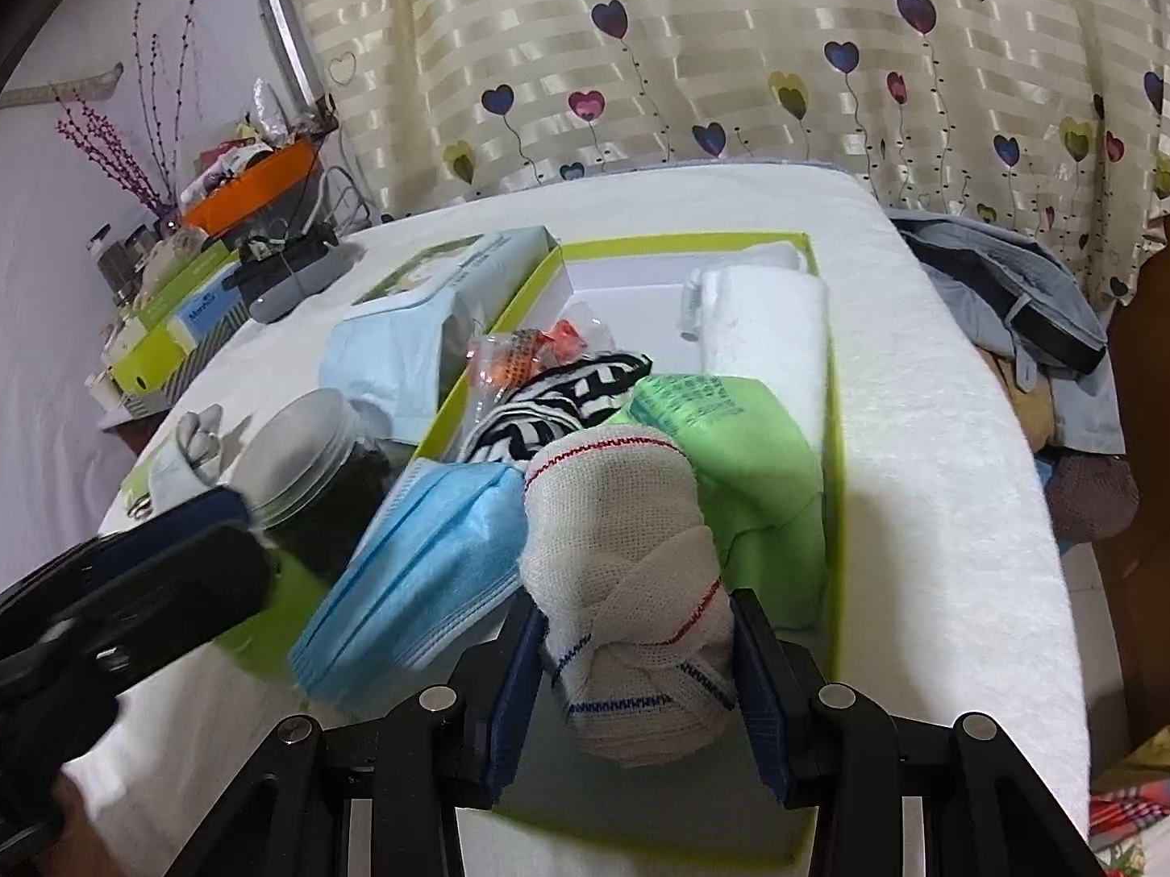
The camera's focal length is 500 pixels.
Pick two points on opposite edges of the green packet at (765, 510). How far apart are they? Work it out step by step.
Real size ≈ 7.3 cm
Edges: (670, 376), (824, 592)
Size in pixels = √((824 - 670)² + (592 - 376)²) = 265 px
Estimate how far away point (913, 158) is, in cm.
52.7
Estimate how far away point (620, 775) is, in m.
0.125
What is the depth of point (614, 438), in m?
0.114
